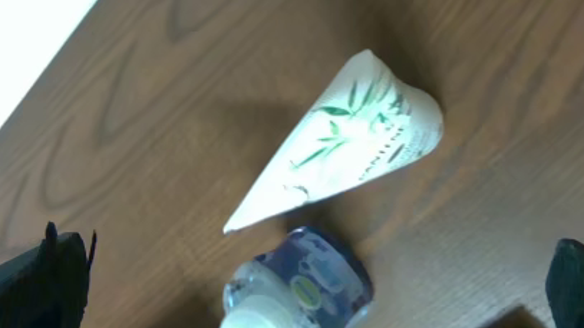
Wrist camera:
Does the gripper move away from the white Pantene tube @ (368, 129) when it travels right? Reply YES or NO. NO
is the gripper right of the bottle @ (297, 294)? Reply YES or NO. YES
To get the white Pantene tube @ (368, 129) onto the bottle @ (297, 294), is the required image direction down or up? down
